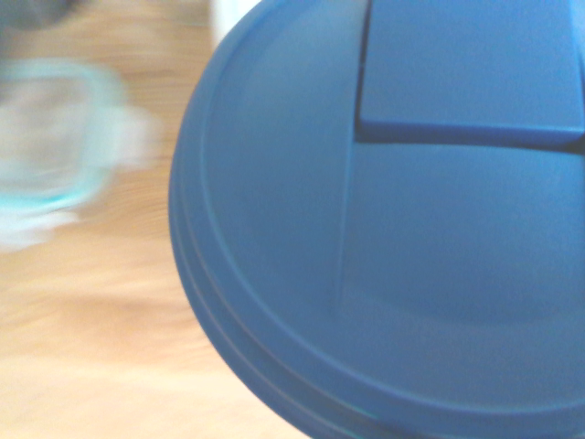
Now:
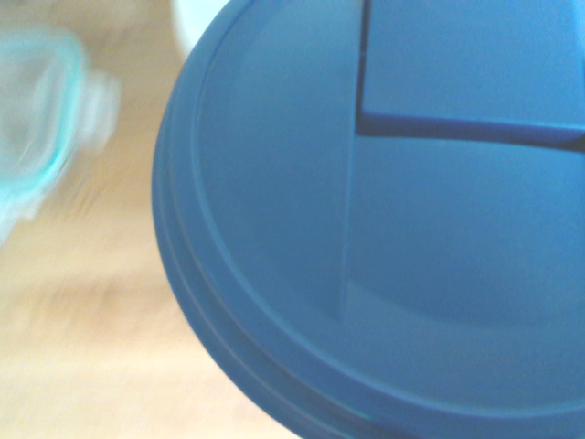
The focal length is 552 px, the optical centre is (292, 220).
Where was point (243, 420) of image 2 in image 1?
out of view
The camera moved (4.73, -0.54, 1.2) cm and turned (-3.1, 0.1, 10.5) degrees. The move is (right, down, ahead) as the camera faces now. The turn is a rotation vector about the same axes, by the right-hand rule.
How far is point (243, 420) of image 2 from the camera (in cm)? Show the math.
Same point in image 1: out of view, so can't triangulate
Estimated depth: about 37.3 cm
